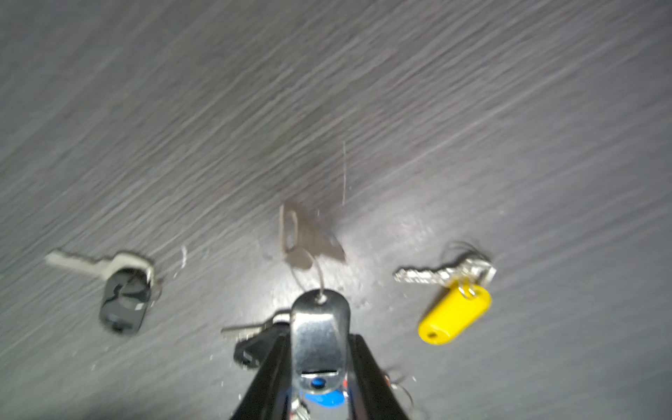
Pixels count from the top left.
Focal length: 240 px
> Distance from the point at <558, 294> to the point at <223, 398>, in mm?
About 233 millimetres
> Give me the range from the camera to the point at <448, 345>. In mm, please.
About 156 millimetres
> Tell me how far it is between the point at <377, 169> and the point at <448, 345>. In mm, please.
About 124 millimetres
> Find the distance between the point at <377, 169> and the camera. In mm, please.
About 112 millimetres
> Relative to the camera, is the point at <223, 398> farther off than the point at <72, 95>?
Yes
